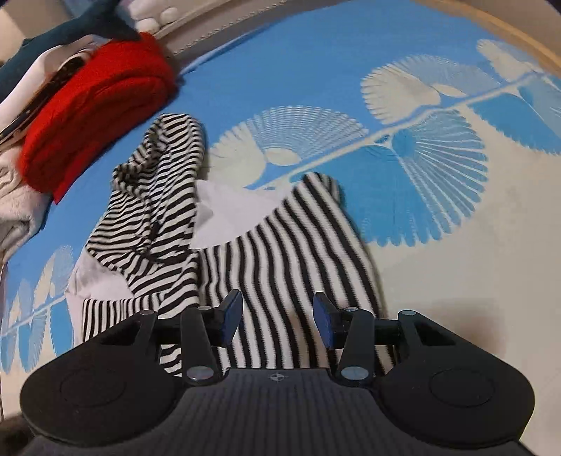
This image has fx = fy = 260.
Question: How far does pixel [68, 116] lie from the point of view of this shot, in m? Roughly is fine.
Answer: 0.47 m.

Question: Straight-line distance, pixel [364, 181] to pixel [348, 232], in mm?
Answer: Straight line: 77 mm.

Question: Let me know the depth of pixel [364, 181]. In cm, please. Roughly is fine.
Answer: Depth: 29 cm.

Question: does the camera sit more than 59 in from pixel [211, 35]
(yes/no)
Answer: no

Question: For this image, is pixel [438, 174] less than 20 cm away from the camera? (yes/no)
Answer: no

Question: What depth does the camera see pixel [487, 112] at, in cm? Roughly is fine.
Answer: I'd estimate 27 cm.

